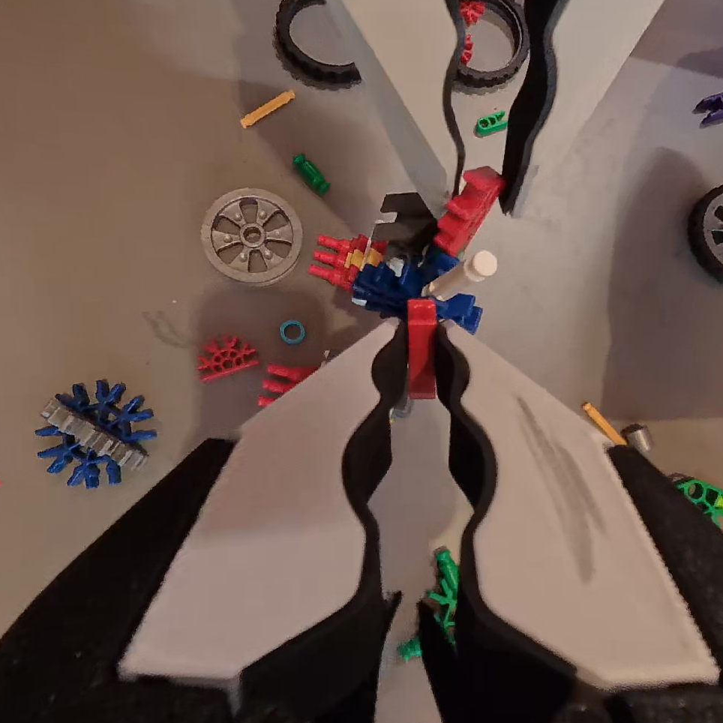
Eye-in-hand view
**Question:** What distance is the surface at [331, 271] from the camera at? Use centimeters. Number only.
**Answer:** 22.1

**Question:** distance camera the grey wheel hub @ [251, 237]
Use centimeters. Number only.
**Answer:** 25.1

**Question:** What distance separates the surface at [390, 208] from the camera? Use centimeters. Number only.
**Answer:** 17.2

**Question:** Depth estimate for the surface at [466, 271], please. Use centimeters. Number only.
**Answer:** 14.5

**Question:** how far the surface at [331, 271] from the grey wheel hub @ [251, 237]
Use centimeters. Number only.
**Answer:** 4.7

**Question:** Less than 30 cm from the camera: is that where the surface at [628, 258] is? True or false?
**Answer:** True

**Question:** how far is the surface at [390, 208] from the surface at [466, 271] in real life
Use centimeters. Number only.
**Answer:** 3.8

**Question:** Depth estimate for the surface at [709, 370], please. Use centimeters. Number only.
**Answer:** 24.4

